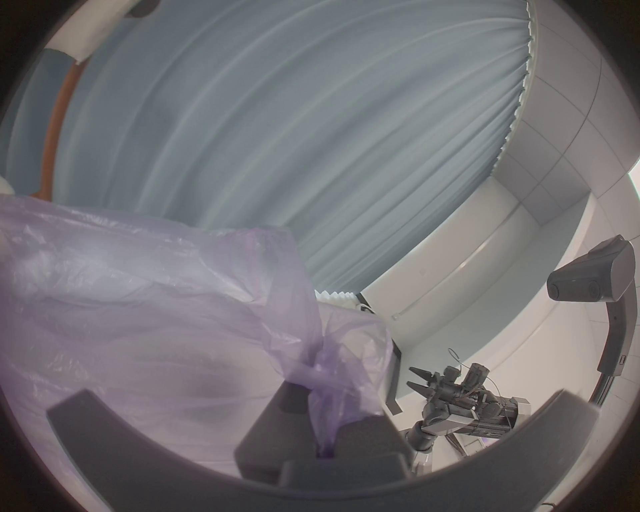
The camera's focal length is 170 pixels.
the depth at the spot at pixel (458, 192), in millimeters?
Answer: 1415 mm
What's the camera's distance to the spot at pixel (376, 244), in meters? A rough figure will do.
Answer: 1.31 m
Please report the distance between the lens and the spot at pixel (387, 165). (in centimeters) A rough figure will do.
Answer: 64 cm
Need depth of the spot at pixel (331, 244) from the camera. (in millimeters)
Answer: 952 mm
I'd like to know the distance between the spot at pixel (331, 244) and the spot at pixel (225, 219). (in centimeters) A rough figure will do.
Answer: 57 cm
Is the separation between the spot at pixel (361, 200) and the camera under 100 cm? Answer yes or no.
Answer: yes
